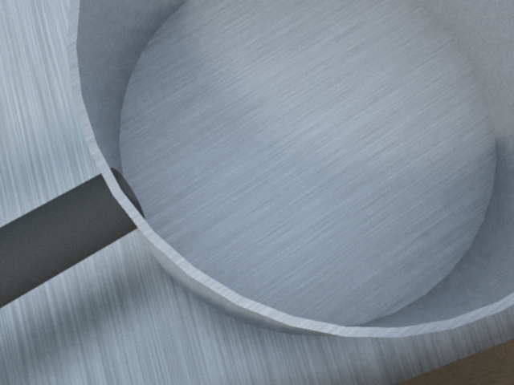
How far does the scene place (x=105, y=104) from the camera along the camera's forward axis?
0.964ft

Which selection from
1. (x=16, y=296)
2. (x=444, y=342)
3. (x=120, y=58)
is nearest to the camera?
(x=16, y=296)

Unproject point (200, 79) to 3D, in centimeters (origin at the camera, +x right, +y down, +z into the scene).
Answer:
(-2.8, -5.6, 34.9)

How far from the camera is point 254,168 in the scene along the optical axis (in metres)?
0.342

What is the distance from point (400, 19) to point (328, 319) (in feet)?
0.524

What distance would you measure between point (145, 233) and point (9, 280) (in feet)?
0.138

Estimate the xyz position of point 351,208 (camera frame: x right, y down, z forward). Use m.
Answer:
(0.046, 0.008, 0.342)

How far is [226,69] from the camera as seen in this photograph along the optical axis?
352 millimetres

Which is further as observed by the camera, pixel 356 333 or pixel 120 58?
pixel 120 58

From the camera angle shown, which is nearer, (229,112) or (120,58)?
(120,58)

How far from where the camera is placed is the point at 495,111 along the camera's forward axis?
1.164ft

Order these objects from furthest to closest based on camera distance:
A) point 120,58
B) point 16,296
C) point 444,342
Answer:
point 444,342 > point 120,58 > point 16,296

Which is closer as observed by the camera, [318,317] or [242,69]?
[318,317]

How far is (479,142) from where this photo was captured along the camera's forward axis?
355 mm

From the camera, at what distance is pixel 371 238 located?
1.114 feet

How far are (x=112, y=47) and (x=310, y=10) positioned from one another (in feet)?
0.381

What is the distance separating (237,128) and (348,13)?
0.086m

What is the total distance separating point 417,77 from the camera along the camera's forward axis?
1.182 ft

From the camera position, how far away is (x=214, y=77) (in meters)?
0.350

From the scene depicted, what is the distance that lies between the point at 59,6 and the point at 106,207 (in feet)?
0.579

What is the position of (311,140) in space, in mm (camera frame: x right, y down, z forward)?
(27, -26, 348)

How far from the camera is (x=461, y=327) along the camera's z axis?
0.338 m

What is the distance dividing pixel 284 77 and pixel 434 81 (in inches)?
3.03
